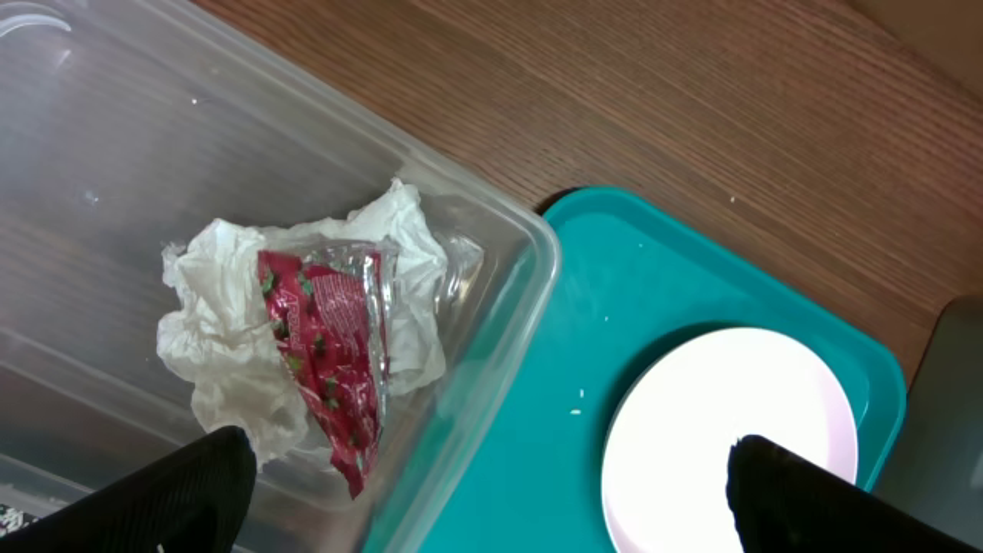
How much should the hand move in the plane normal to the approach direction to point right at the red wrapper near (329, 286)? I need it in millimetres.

77 millimetres left; 36 millimetres down

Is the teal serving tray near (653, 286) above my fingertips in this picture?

yes

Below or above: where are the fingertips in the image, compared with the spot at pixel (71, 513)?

above

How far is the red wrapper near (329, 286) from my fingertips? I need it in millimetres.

164 millimetres

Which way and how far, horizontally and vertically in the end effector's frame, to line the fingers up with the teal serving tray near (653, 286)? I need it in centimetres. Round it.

11 centimetres right; 8 centimetres down

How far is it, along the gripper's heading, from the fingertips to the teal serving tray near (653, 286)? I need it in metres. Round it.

0.22 metres

